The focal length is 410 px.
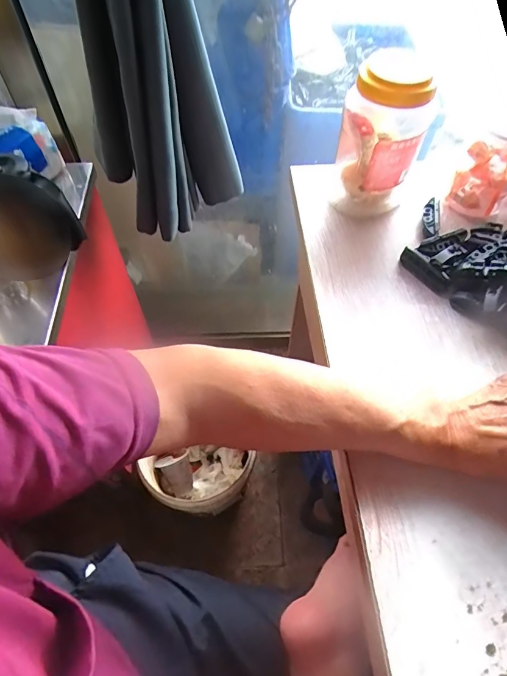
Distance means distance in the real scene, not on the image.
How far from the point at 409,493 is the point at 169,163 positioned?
1.635ft

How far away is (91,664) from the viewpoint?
0.240m

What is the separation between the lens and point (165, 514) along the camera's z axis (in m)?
1.241

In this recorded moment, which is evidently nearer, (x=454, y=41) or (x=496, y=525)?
(x=496, y=525)

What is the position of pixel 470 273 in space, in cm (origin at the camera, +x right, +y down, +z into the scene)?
(24.2, -7.2, 45.5)

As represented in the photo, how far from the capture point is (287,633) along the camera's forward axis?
45.3 cm

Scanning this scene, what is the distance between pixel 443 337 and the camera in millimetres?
445

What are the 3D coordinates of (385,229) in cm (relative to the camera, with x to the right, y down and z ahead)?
(17.7, -14.5, 54.7)

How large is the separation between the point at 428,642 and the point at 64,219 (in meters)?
0.621

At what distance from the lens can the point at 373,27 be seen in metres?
1.261

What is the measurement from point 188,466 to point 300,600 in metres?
0.606

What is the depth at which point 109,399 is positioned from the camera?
0.840 feet

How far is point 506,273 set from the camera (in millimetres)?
438

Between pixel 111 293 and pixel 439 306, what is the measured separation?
3.036 ft

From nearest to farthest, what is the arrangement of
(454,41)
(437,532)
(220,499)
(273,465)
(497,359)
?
(437,532)
(497,359)
(220,499)
(273,465)
(454,41)

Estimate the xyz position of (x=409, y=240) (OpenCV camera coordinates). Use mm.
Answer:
(203, -126, 531)

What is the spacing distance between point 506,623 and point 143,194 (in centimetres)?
64.0

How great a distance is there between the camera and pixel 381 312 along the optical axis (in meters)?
0.463

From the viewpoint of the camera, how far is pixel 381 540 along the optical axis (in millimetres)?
337

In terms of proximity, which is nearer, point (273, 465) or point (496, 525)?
point (496, 525)

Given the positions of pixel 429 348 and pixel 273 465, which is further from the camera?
pixel 273 465

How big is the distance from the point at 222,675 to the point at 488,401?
40.3 centimetres

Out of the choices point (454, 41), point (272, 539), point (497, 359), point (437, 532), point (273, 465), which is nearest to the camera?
point (437, 532)
